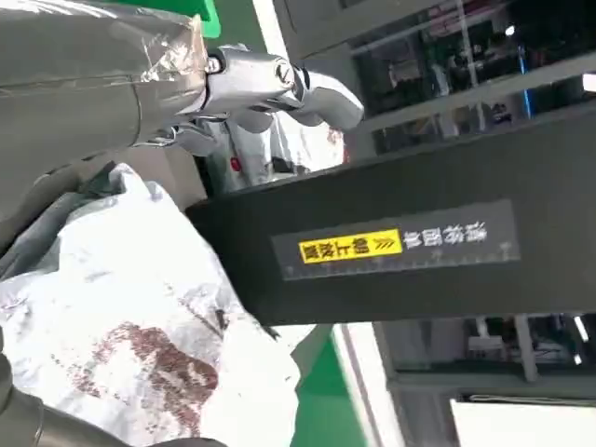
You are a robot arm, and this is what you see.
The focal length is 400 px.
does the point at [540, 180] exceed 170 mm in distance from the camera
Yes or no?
yes

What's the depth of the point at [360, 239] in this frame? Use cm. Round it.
About 35 cm.

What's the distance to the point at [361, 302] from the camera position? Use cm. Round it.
Close to 37 cm.

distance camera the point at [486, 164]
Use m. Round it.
Looks like 0.30 m.

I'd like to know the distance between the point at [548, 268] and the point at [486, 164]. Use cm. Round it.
I'd say 9 cm.

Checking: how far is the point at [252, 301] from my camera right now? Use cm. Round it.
41 cm from the camera.

